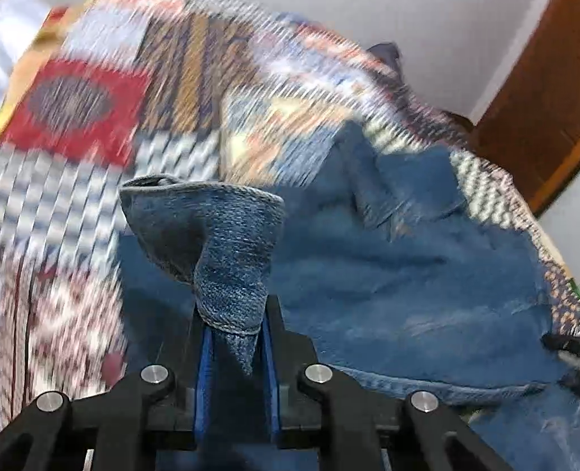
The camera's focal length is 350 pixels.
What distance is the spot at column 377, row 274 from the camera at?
It's about 30.9cm away.
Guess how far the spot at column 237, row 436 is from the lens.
It's roughly 19.0cm from the lens.
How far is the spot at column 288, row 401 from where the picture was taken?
Somewhere near 7.3cm.
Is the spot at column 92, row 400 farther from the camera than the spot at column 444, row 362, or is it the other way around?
Looks like the spot at column 444, row 362.
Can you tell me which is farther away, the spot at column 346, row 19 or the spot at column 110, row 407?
It would be the spot at column 346, row 19.
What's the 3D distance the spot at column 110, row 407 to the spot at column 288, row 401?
Estimated: 4.0cm.
